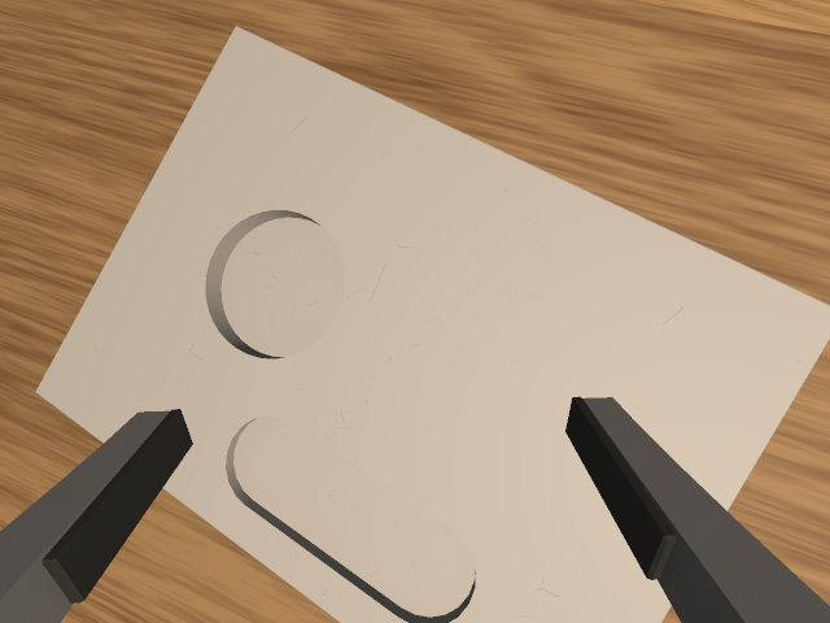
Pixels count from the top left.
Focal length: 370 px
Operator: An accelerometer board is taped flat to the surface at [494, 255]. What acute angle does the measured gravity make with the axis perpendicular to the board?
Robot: About 0°
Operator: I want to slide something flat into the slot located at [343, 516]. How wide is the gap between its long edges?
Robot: About 3 cm
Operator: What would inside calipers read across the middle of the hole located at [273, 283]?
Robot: About 5 cm
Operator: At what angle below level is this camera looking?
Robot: About 81°
